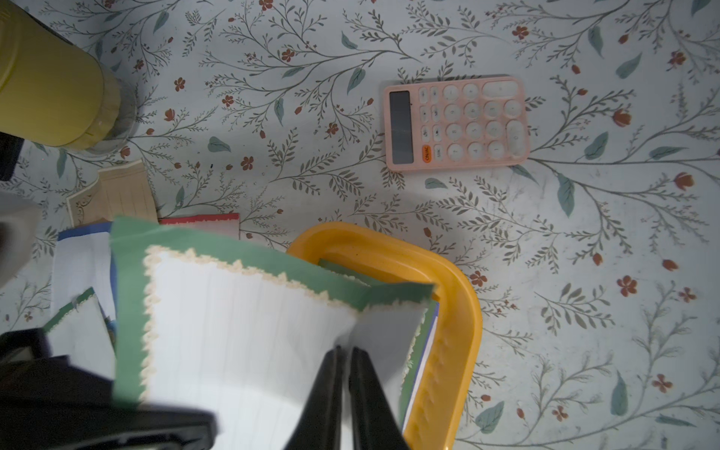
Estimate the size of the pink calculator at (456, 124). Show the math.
True size ≈ 14.2 cm
Edge pixels: (385, 130), (526, 119)
Apparent size = √((526 - 385)² + (130 - 119)²) = 141 px
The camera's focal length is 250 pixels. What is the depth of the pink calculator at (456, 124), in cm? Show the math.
Distance = focal length · true size / apparent size = 250 · 14.2 / 141 = 25.2 cm
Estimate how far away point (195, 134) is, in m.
0.312
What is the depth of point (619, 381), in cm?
22.6
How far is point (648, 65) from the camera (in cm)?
25.1
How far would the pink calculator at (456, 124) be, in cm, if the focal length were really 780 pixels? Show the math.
Distance = focal length · true size / apparent size = 780 · 14.2 / 141 = 78.6 cm
